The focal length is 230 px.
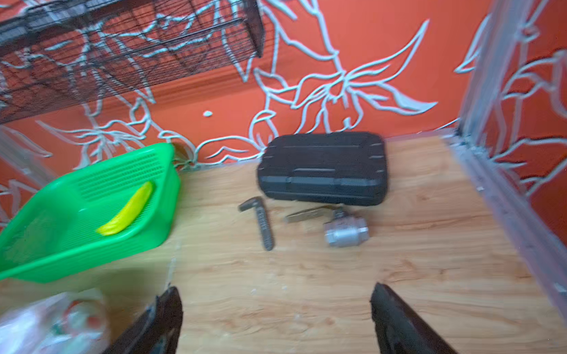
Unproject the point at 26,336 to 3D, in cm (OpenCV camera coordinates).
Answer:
(-29.2, 16.9, 25.9)

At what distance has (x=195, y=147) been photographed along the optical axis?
0.621 metres

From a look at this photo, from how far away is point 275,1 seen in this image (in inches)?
15.13

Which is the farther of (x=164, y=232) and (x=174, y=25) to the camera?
(x=164, y=232)

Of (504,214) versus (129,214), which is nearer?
(504,214)

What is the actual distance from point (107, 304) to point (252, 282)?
28.0cm

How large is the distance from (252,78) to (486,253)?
485mm

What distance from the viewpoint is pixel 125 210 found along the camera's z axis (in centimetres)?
52.7

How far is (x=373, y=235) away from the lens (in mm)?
390

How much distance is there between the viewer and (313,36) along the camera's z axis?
0.420 meters

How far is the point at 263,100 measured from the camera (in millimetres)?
514

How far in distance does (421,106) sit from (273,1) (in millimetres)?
367

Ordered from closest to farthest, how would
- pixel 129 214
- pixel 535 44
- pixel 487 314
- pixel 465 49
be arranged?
pixel 487 314 → pixel 535 44 → pixel 465 49 → pixel 129 214

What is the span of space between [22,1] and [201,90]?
342 millimetres

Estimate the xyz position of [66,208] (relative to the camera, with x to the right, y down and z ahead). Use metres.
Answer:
(-0.576, 0.078, 0.594)

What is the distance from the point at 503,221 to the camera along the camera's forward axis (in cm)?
36.1

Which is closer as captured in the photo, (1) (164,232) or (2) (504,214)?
(2) (504,214)

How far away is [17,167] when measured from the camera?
66.7 centimetres

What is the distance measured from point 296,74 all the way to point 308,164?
182 millimetres

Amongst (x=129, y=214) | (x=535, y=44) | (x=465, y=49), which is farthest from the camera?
(x=129, y=214)

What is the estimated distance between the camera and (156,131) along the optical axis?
59.0cm

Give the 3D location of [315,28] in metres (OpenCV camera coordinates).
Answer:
(0.058, -0.257, 0.411)

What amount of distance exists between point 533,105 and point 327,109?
1.095ft
